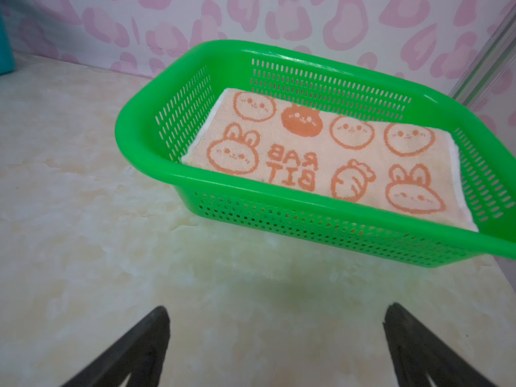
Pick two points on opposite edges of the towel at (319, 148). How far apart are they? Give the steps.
Real size ≈ 25.6 cm
Endpoints: (205, 122), (460, 181)
Apparent size = √((460 − 205)² + (181 − 122)²) = 262 px
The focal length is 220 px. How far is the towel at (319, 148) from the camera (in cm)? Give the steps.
Depth = focal length × real size ÷ apparent size = 220 × 25.6 ÷ 262 = 21.5 cm
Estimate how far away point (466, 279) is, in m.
0.246
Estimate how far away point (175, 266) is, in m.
0.201
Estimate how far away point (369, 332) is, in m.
0.193
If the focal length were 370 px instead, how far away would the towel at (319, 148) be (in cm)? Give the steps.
Depth = focal length × real size ÷ apparent size = 370 × 25.6 ÷ 262 = 36.2 cm
